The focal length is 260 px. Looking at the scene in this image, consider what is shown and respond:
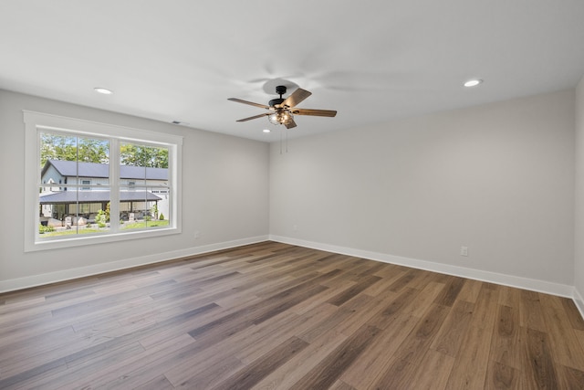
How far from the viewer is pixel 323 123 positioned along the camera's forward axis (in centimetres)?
471

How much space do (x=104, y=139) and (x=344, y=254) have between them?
15.3 ft

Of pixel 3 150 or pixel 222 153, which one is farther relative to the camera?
pixel 222 153

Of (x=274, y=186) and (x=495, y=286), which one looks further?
(x=274, y=186)

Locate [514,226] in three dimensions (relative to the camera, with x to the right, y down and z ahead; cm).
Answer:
(299, 43, 345)

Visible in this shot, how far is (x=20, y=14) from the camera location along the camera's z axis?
1841 mm

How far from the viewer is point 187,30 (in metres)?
2.02

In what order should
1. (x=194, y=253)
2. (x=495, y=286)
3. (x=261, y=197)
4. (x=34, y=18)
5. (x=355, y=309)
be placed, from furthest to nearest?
(x=261, y=197) > (x=194, y=253) > (x=495, y=286) > (x=355, y=309) > (x=34, y=18)

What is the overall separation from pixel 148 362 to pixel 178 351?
0.69ft

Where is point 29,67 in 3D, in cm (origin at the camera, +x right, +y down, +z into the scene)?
(-266, -129, 259)

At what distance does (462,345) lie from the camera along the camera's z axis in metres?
2.12

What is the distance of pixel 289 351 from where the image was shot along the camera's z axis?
203 cm

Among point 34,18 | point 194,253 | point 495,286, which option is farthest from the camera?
point 194,253

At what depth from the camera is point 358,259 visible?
187 inches

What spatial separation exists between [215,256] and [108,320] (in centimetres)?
246

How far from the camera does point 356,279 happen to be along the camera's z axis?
3.68 meters

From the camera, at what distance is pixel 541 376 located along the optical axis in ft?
5.80

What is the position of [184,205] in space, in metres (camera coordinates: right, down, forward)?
(-2.07, 0.19, 4.94)

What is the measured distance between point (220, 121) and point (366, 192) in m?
2.98

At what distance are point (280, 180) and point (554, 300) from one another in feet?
16.3

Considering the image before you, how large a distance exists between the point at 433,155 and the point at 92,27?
441cm

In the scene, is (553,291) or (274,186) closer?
(553,291)

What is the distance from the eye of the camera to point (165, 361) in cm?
190
